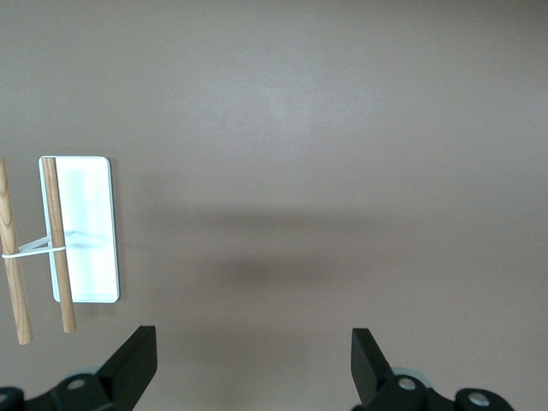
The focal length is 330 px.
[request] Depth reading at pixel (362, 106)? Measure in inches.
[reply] 19.5
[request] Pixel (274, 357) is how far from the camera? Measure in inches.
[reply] 22.4
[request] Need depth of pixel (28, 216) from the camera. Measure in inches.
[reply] 20.8
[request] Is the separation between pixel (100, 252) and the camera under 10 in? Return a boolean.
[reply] false
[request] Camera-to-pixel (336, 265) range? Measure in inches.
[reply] 21.3
